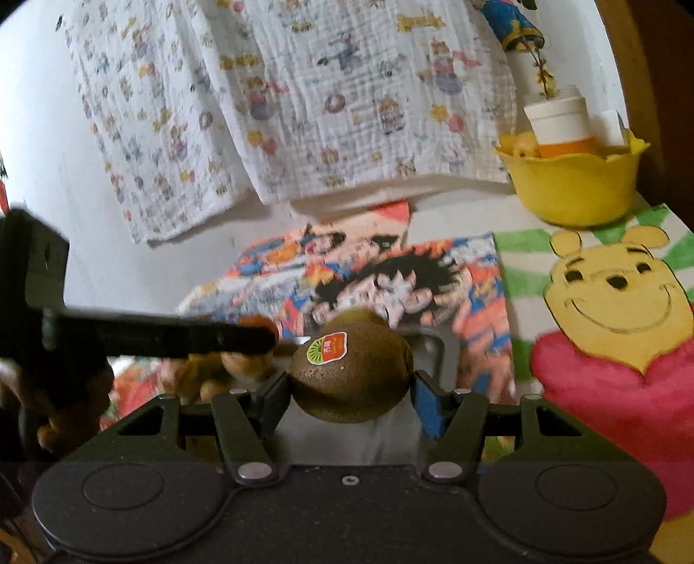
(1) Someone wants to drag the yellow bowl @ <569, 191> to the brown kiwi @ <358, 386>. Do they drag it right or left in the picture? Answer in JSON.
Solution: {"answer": "left"}
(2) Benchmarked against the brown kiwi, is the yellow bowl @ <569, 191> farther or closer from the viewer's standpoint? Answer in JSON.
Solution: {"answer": "farther"}
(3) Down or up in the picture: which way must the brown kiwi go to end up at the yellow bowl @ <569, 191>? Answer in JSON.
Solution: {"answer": "up"}
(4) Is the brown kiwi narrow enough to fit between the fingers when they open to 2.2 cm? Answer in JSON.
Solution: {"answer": false}
